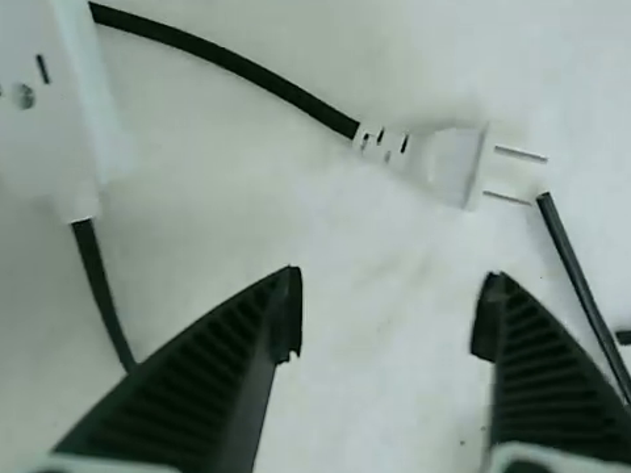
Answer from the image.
Operator: How far into the scene is the spot at column 289, row 367, counting from the camera? Roughly is fine. Reply in plain English.
Robot: The spot at column 289, row 367 sits 178 millimetres from the camera.
Operator: How far is the spot at column 548, row 107 from where the picture was taken? Roughly is fine. Reply in plain English.
Robot: Relative to the camera, the spot at column 548, row 107 sits at a depth of 178 millimetres.
Operator: please estimate depth for the spot at column 271, row 213
Roughly is fine. Reply in plain English.
Robot: Seen from the camera, the spot at column 271, row 213 lies at a depth of 173 millimetres.
Operator: Tell me how far it is between the spot at column 101, row 356 and the spot at column 271, row 213. Roughly is fine. Reply in plain English.
Robot: A string stretched from the spot at column 101, row 356 to the spot at column 271, row 213 would measure 63 millimetres.
